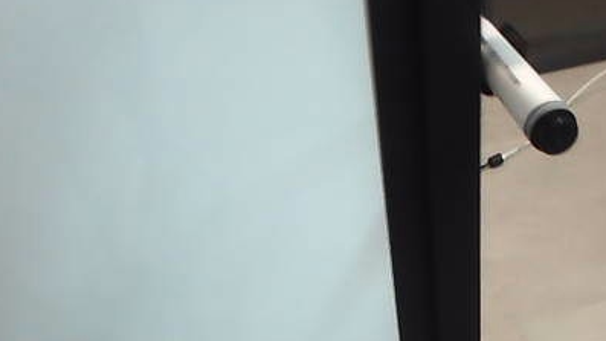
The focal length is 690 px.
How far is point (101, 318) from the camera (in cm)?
28.9
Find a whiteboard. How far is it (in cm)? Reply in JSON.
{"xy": [139, 158], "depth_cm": 25.1}
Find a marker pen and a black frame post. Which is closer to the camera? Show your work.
Marker pen: at (521, 97), depth ≈ 22.6 cm
Black frame post: at (441, 234), depth ≈ 28.9 cm
Compare the depths: 22.6 < 28.9
Closer to the camera: marker pen
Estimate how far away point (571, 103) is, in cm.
190.5
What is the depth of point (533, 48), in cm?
198.5
